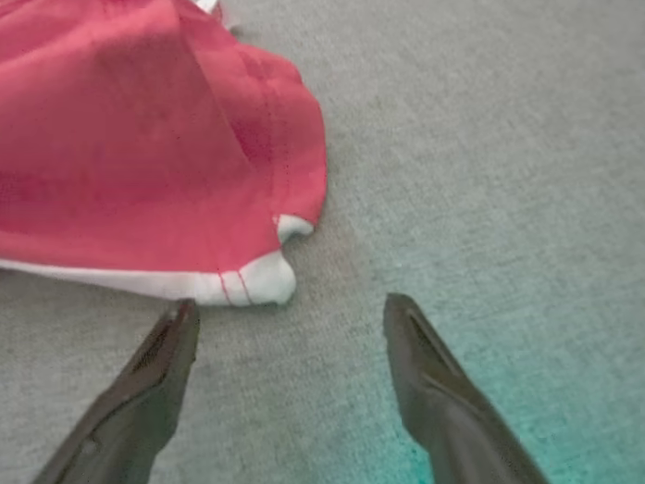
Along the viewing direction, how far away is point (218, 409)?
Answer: about 109 mm
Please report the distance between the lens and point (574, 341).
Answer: about 116 mm
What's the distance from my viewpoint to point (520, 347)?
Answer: about 117 mm
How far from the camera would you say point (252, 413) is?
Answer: about 108 mm
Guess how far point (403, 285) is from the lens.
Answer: about 125 mm
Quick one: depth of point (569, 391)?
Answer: about 109 mm
